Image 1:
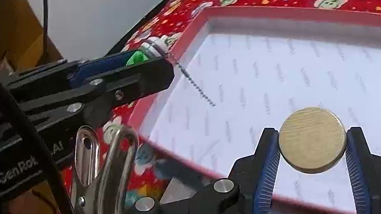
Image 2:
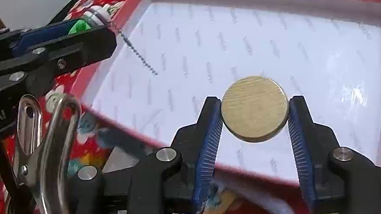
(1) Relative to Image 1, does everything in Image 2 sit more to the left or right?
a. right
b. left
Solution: b. left
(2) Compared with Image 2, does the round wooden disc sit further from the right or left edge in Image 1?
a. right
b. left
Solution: b. left
